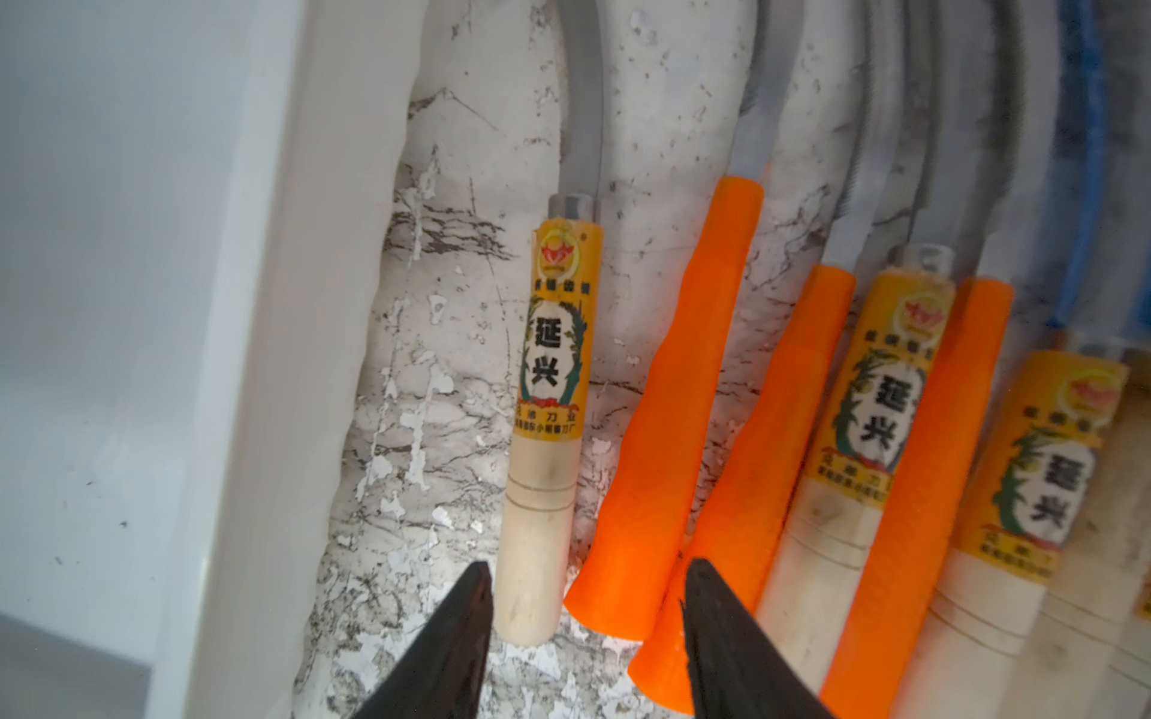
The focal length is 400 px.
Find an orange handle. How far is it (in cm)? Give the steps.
Position in the image: (621, 582)
Opposite edges: (602, 633), (761, 186)
Span in pixels = √((761 − 602)² + (633 − 186)²) = 474 px
True span ≈ 14.1 cm
Depth = focal length × true span / span in pixels = 400 × 14.1 / 474 = 11.9 cm
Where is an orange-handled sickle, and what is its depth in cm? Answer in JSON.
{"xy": [909, 550], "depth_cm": 12.3}
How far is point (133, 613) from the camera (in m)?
0.160
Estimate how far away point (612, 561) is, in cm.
12.8
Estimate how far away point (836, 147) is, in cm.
13.0
